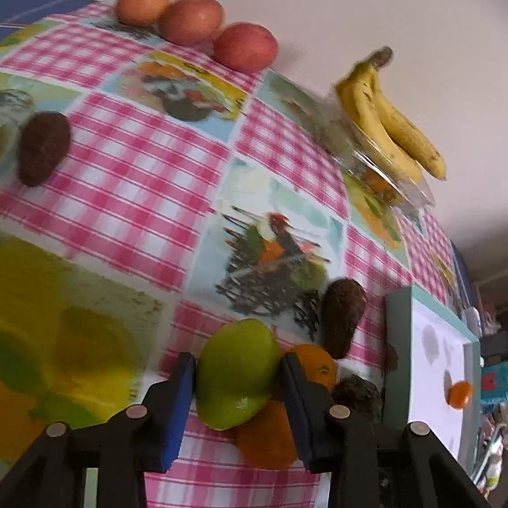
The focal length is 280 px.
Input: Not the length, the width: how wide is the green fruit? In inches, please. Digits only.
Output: 1.3
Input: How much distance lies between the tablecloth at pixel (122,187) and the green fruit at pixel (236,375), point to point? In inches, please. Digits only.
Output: 4.8
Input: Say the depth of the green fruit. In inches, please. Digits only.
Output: 4.1
